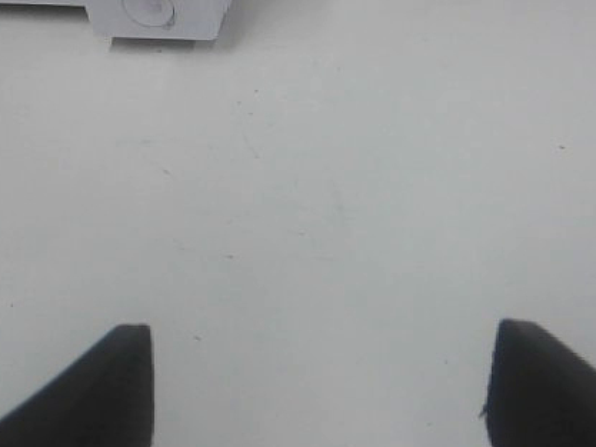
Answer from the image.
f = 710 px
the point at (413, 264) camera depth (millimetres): 423
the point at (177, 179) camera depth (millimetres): 469
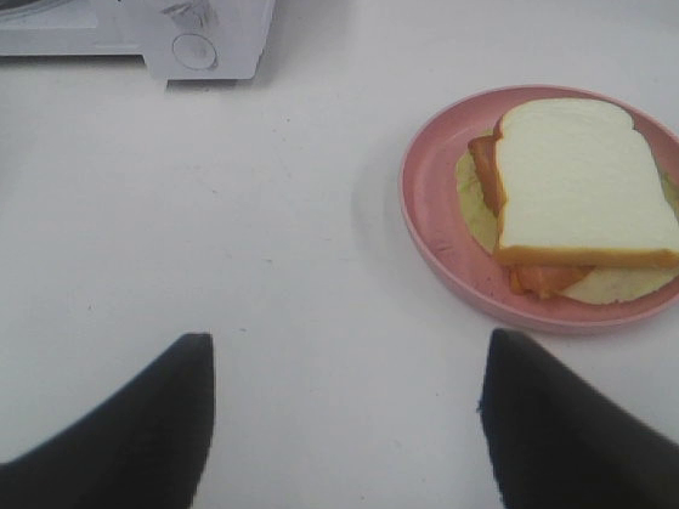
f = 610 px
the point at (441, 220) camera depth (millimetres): 429
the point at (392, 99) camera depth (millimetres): 522
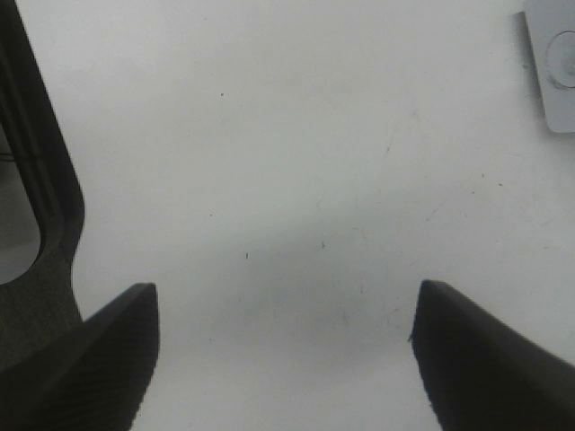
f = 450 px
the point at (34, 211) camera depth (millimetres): 277
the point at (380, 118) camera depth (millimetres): 316
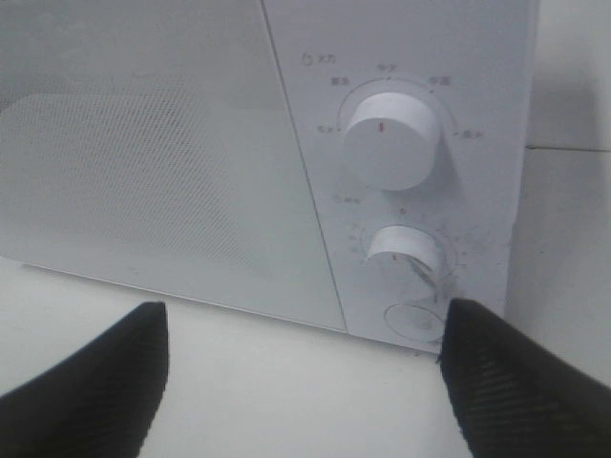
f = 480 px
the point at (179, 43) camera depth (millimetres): 208
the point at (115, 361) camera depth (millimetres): 88
